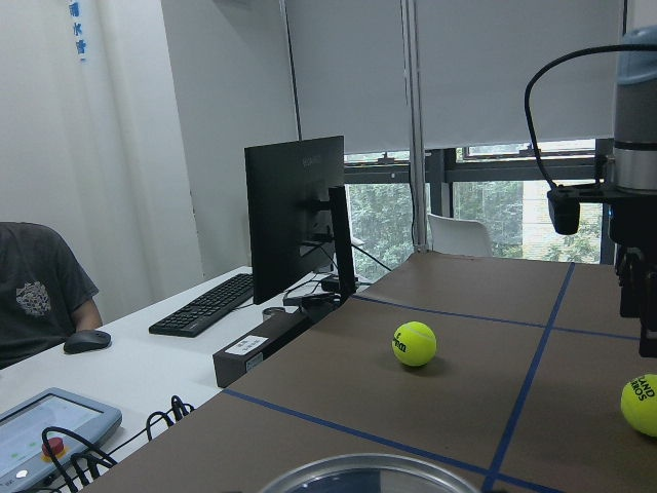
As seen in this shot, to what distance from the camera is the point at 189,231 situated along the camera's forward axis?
231.9 cm

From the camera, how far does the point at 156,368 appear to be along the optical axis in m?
1.03

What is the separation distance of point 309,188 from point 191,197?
1.28 m

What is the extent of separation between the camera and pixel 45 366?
1.08m

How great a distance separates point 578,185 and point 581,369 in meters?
0.32

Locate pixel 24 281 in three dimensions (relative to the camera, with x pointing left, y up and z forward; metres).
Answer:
(0.844, -0.092, 1.318)

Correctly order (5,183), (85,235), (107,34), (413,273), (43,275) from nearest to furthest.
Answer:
(413,273) → (43,275) → (5,183) → (107,34) → (85,235)

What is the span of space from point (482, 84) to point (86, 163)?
1.98 metres

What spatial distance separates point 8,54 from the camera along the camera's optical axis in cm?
205.8

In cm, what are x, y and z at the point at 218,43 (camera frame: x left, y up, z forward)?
(55.2, 102.4, 238.0)

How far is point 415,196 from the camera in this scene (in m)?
1.32

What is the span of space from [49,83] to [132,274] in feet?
3.23

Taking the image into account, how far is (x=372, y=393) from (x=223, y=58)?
2.17 metres

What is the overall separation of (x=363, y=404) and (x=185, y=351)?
579 millimetres

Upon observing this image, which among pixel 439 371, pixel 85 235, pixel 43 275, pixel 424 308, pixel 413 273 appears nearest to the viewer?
pixel 439 371

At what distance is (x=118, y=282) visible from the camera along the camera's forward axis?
246.3 cm

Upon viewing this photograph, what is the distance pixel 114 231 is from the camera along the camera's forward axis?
7.820 feet

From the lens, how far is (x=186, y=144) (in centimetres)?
222.9

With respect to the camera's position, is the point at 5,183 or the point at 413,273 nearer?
the point at 413,273

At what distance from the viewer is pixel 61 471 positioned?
24.00 inches

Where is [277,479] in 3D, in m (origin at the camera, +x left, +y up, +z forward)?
(0.056, -0.253, 0.522)

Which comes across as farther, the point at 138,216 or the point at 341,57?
the point at 341,57

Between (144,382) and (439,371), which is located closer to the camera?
(439,371)
